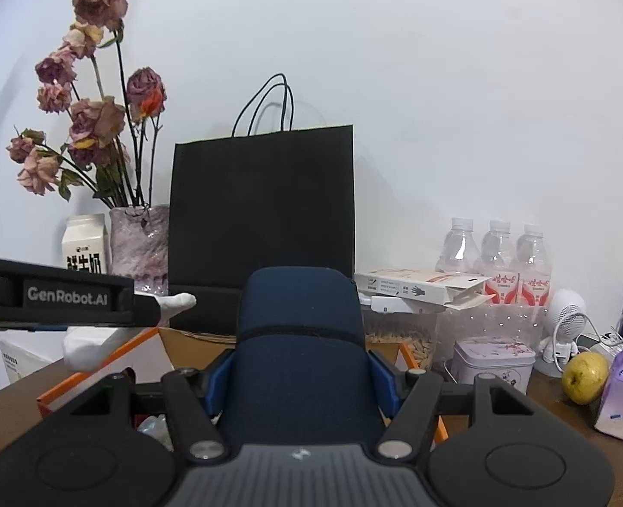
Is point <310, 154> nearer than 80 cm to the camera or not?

yes

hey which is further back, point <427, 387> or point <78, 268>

point <78, 268>

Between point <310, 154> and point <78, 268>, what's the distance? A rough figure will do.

38 cm

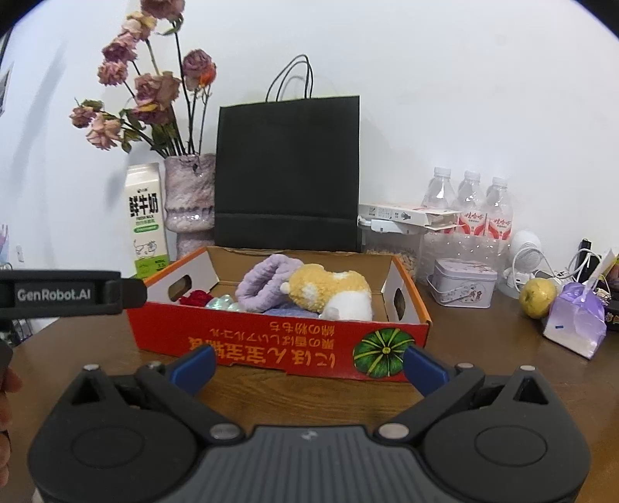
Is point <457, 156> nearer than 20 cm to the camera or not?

no

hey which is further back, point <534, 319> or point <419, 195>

point <419, 195>

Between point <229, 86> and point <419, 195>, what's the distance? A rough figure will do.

46 cm

